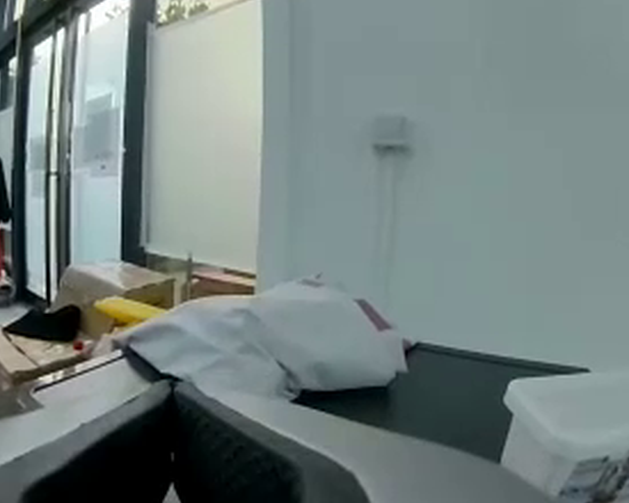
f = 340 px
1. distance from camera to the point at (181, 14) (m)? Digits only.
1.45
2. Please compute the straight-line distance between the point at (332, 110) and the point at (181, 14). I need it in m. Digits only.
1.18
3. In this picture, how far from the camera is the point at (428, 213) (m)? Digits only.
0.93
